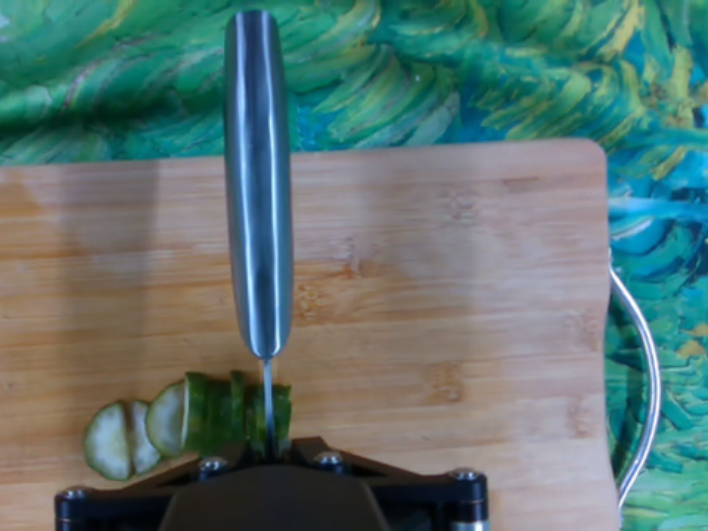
**Question:** Would it be a mistake to describe the cucumber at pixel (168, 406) as being to the right of the handle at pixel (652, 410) in this photo?
**Answer:** Yes.

**Question:** If the wrist rolled 180 degrees so the camera is upside down, would the handle show up to the right or left of the cucumber?
**Answer:** Left.

